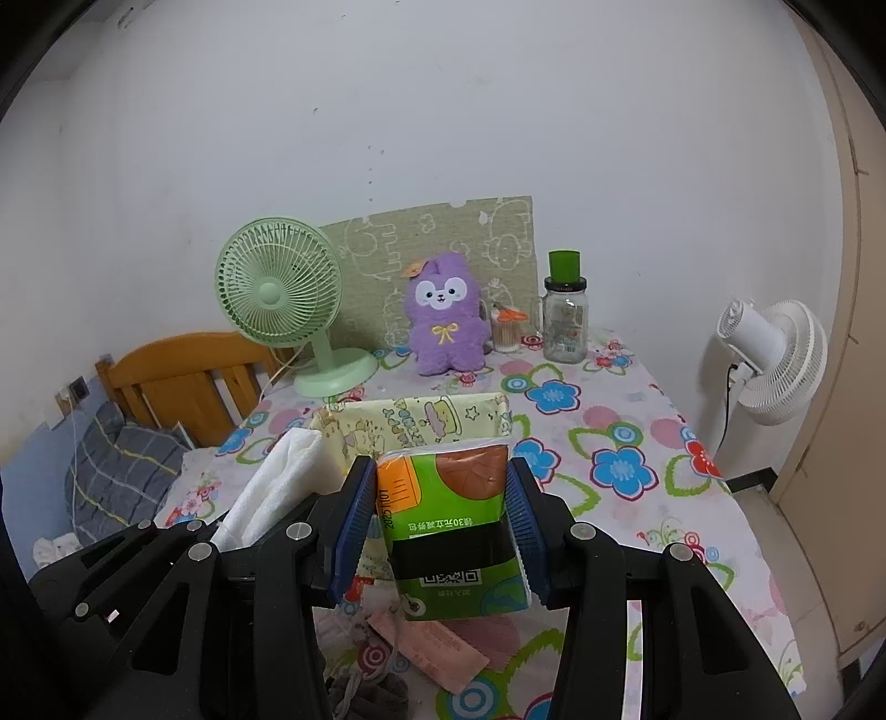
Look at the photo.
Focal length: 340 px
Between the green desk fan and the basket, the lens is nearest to the basket.
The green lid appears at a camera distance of 49.2 centimetres.
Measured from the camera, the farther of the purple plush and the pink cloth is the purple plush.
